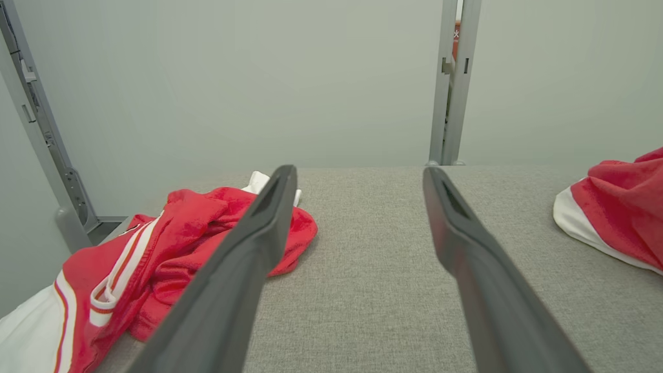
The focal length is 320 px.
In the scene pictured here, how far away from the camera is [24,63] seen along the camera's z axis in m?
0.728

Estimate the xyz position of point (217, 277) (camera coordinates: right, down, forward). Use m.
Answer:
(-0.024, 0.019, 0.069)

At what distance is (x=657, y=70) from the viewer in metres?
0.661

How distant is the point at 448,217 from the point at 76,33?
940 mm

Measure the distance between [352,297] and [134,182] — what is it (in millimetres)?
834

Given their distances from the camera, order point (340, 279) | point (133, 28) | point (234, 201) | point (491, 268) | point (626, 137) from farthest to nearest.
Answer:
1. point (626, 137)
2. point (133, 28)
3. point (234, 201)
4. point (340, 279)
5. point (491, 268)

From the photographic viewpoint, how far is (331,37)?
0.674 m

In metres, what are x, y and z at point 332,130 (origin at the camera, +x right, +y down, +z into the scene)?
(0.003, -0.141, 0.783)

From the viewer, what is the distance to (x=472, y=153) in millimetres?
793

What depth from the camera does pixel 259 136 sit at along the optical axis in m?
0.801

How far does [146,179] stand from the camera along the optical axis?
0.880 metres

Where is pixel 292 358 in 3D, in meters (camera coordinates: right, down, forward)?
(-0.028, 0.126, 0.242)

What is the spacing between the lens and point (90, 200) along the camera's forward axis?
926 mm

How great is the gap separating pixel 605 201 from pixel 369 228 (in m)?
0.240

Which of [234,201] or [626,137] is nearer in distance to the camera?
[234,201]

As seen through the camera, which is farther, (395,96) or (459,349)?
(395,96)

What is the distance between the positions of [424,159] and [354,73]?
0.283 meters

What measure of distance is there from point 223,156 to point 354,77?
1.306 ft

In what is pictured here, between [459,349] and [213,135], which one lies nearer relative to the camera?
[459,349]

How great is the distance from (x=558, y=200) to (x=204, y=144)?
76.5 cm

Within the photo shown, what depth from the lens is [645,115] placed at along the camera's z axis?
71.6 cm

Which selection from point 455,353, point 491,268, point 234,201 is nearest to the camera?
point 491,268

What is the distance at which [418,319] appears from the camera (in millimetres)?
259
